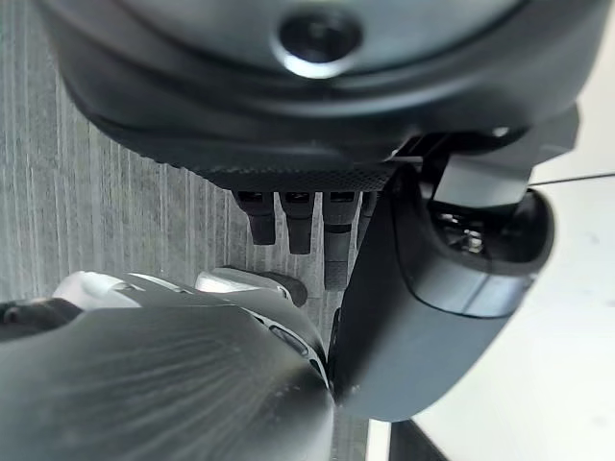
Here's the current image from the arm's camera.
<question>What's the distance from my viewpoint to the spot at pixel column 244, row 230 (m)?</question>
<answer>0.601 meters</answer>
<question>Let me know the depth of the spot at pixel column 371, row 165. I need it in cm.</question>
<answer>7.8 centimeters</answer>
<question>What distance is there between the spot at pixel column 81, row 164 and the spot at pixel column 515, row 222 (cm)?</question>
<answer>68.4 centimeters</answer>
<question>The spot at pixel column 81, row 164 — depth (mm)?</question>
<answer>529 millimeters</answer>
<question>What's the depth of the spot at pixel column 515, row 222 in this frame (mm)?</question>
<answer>65 millimeters</answer>
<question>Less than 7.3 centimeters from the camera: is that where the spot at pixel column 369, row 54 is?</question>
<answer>Yes</answer>
